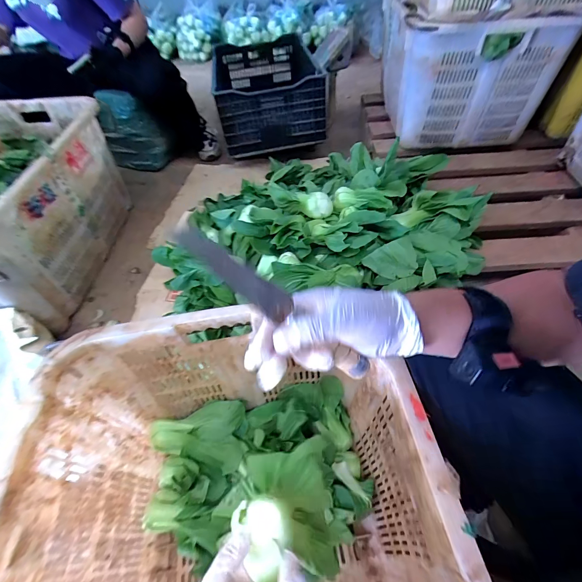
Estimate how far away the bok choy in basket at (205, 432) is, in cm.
60.6
